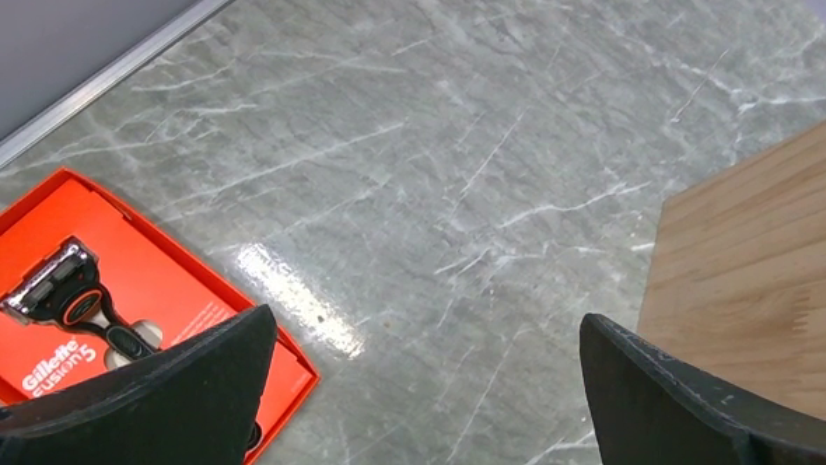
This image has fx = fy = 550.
> Please report the distance between the fingertips and the orange razor box at 98,299. Use centimetres. Use a full sentence.
The Euclidean distance from the gripper fingertips to the orange razor box at 98,299 is 21.1 cm.
